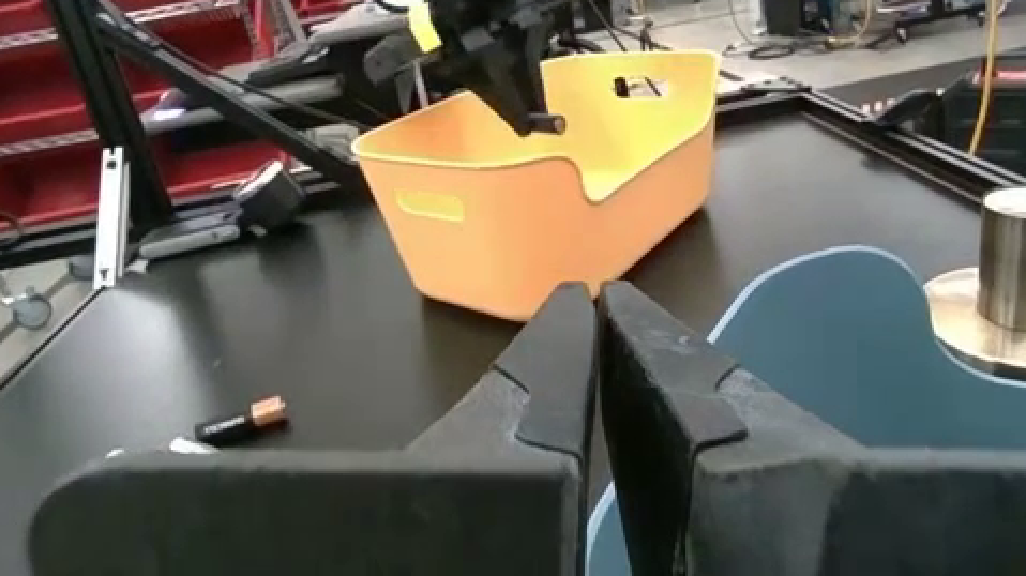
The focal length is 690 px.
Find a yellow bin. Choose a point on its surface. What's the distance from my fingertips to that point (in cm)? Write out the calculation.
Where the fingertips would meet: pixel (584, 311), depth ≈ 10.9 cm
Yellow bin: pixel (530, 213), depth ≈ 41.8 cm
Forward = object depth - fingertip depth = 41.8 - 10.9 = 30.9 cm
Right of the fingertips ≈ -0.2 cm
Down from the fingertips ≈ -0.7 cm
Total distance = sqrt(forward^2 + right^2 + down^2) = sqrt(30.9^2 + (-0.2)^2 + (-0.7)^2) = 30.9 cm
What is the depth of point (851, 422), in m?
0.234
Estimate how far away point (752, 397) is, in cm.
6.7
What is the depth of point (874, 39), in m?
3.793
